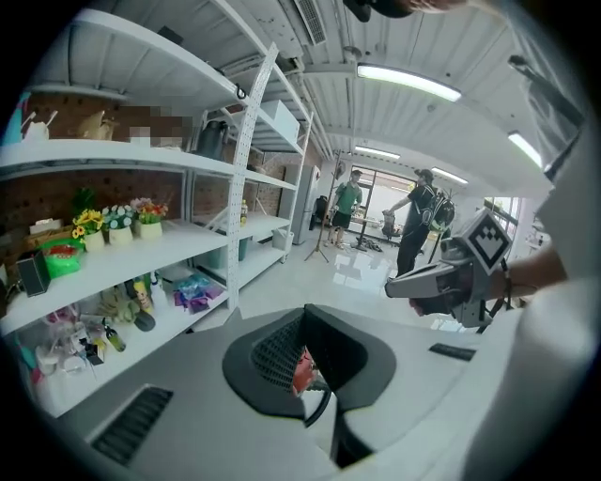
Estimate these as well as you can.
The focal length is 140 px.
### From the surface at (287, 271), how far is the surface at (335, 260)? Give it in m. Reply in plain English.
They're about 0.99 m apart.

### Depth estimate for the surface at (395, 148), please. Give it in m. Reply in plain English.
Around 3.19 m.

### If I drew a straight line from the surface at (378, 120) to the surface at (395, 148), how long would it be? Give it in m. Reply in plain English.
approx 1.47 m

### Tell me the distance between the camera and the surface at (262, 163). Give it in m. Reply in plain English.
Roughly 1.72 m from the viewpoint.

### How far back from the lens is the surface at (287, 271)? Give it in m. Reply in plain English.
About 1.77 m.

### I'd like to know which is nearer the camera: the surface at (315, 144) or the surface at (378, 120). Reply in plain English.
The nearer one is the surface at (378, 120).

